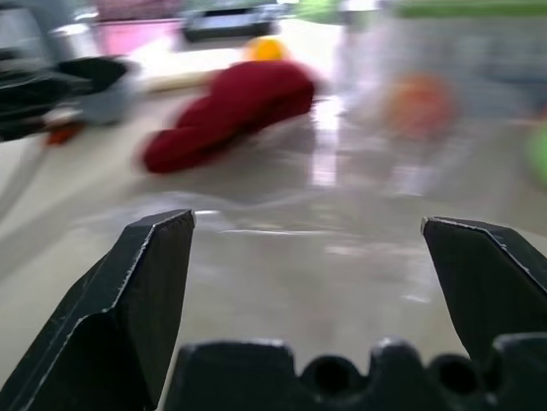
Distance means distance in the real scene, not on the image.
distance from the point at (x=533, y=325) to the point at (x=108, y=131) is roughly 46.1 cm
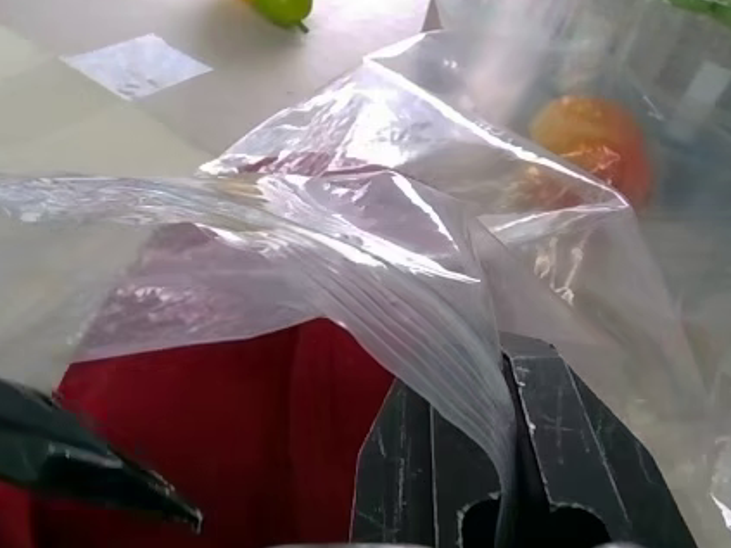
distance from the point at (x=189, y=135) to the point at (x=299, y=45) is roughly 14.3 cm
